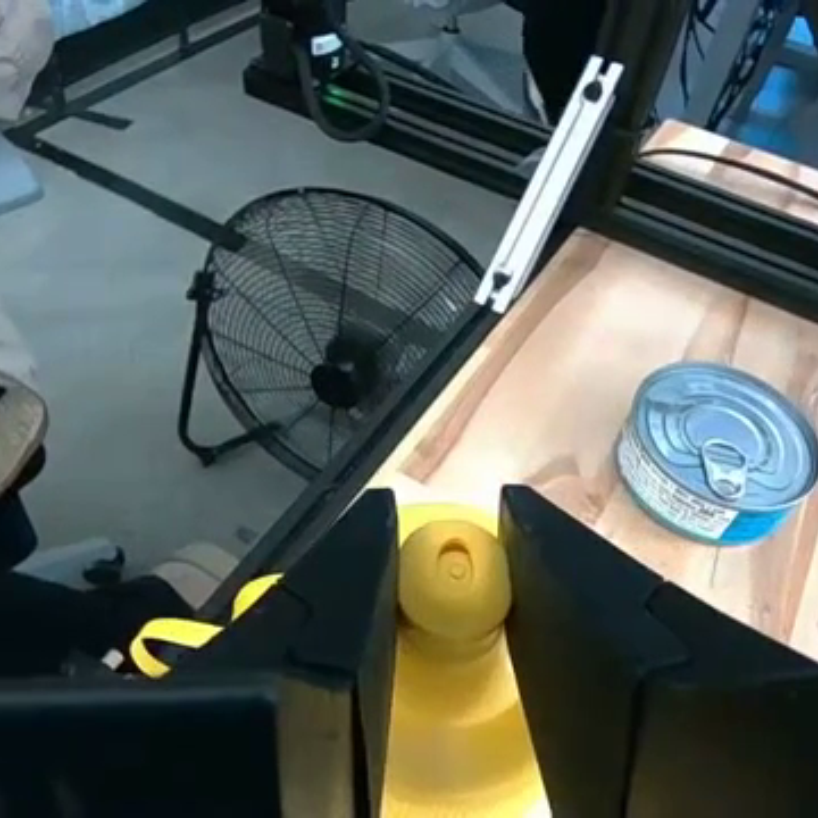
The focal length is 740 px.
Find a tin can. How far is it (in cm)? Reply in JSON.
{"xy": [721, 462], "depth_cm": 32.3}
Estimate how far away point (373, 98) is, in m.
0.55
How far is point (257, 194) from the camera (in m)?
1.94
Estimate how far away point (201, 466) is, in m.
1.34
